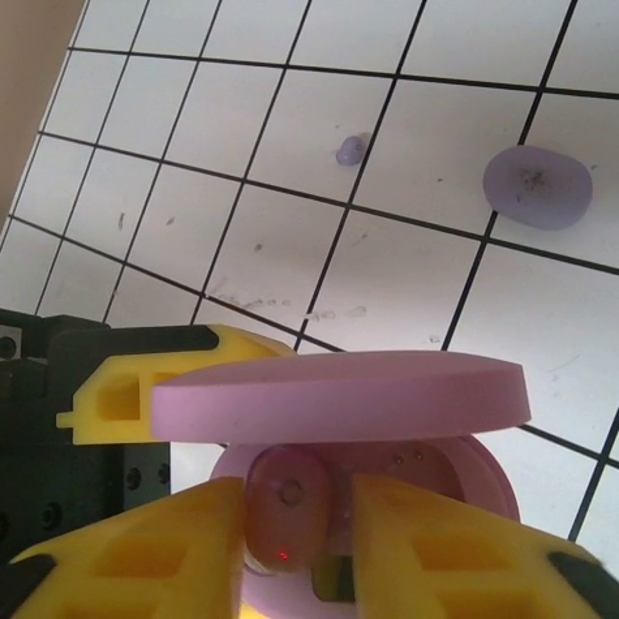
### Getting the lavender oval case at (537, 187) to the lid means moving it which way on screen, right or left?
left

### Looking from the gripper camera, is the tiny lavender earbud at (351, 151) or the pink earbud at (287, 512) the one farther from the fingertips?
tiny lavender earbud

### The tiny lavender earbud at (351, 151) stays put while the lid is moved to it. Is that move closer to the camera or farther from the camera?
farther

### From the camera's point of view, does the lid need to move closer or farther to get to the lavender oval case at (537, 187)?
farther

### In this photo, which way must the tiny lavender earbud at (351, 151) travel vertically to reach the lid: up or down?
down

### Assuming the lid stays put, should the lavender oval case at (537, 187) be carried down or up in the picture to reach it?
down

